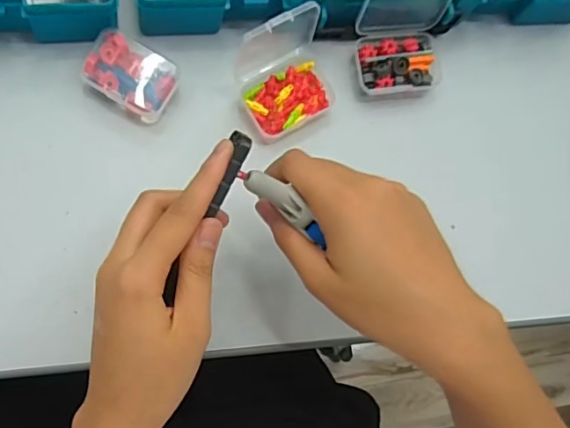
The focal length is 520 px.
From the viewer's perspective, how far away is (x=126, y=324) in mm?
247

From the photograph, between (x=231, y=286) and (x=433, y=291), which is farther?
(x=231, y=286)

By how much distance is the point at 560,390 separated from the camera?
1.14 m

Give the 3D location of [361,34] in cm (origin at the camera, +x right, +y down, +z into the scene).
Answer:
(5.1, -12.8, 42.8)

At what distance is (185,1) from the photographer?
39.3 centimetres

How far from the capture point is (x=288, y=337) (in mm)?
371

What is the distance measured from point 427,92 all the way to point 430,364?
0.24 metres

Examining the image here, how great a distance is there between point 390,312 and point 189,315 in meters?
0.10

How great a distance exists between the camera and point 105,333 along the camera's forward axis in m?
0.25

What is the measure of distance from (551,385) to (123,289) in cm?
113.5

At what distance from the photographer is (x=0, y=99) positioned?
0.36 m

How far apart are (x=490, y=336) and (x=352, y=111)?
21.2 centimetres

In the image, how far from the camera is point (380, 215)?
0.27 metres

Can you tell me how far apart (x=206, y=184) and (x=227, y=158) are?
0.02 metres

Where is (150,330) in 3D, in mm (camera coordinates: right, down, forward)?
(-68, 59, 250)

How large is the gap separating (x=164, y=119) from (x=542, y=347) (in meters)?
1.03

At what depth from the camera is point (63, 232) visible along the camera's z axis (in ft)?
1.15

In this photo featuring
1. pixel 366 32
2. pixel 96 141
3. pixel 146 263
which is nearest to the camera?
pixel 146 263

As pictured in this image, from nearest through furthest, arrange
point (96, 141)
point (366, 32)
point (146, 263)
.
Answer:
point (146, 263)
point (96, 141)
point (366, 32)

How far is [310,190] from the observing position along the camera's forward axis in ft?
0.93

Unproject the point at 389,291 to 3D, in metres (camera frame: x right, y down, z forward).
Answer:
(0.051, 0.042, 0.274)

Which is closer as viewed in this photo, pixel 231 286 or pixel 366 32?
pixel 231 286
